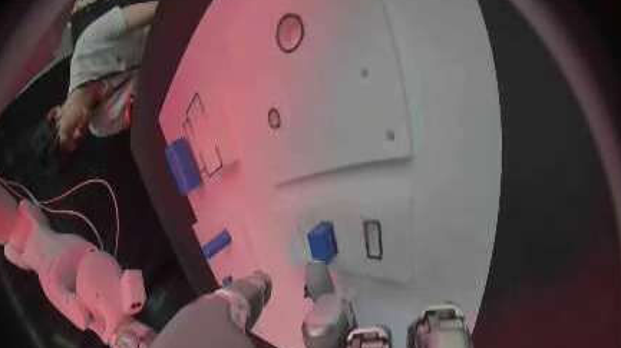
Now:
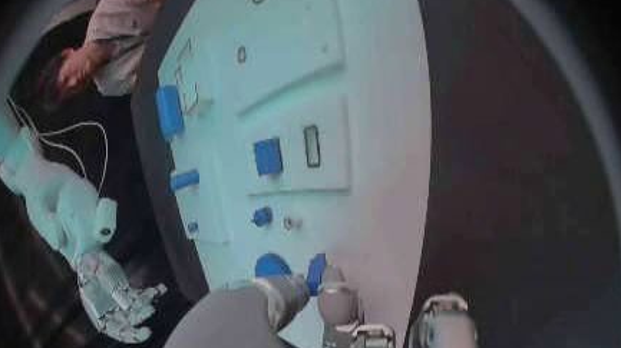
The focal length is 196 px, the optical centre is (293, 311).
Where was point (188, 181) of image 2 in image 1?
[220, 244]
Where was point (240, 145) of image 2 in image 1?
[281, 219]
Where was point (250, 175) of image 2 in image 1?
[297, 250]
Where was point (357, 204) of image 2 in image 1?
[417, 292]
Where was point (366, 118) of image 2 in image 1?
[431, 218]
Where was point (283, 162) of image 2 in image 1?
[338, 247]
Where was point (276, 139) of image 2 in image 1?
[328, 224]
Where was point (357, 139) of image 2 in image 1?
[421, 238]
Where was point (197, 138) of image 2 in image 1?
[223, 199]
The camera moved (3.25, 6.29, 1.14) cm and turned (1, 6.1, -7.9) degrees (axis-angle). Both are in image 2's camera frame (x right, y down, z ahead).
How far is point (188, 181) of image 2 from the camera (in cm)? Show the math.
Match in image 1: (220, 244)
Lens distortion: too large to triangulate
Depth by eye ~ 21.0 cm
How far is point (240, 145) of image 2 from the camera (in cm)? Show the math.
Match in image 1: (281, 219)
Lens distortion: too large to triangulate
Depth by eye ~ 16.2 cm
